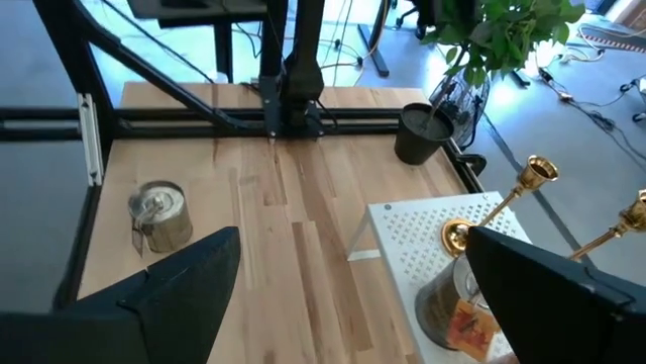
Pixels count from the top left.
[request] Estimate the straight-line distance from the gripper tips to the squat silver cylinder. Roughly is fine.
[reply] Roughly 441mm.
